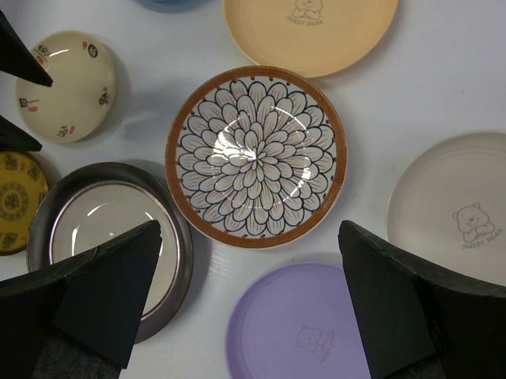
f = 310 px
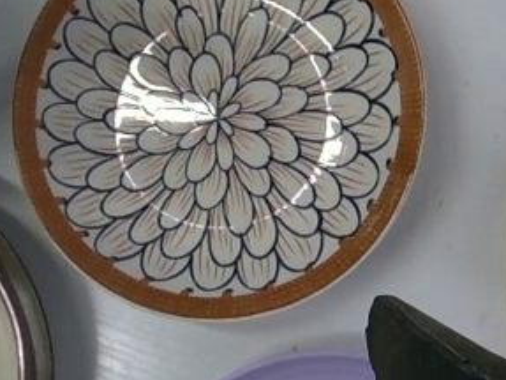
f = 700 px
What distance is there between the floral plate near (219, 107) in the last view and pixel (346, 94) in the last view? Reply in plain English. Around 6.5 cm.
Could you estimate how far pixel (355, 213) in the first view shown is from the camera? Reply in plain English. It's 35.7 cm away.
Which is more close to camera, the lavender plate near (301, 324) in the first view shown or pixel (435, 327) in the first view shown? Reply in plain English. Pixel (435, 327) in the first view shown is in front.
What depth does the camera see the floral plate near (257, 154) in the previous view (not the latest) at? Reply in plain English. I'd estimate 37.3 cm.
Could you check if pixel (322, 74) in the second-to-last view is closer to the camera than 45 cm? yes
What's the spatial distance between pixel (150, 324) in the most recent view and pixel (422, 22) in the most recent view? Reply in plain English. Roughly 21.2 cm.
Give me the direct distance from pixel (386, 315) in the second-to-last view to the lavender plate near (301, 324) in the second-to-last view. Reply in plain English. 29.3 cm or so.
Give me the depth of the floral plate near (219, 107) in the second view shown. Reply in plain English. Looks like 36.8 cm.
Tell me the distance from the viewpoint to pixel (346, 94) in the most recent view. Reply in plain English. Its depth is about 35.7 cm.
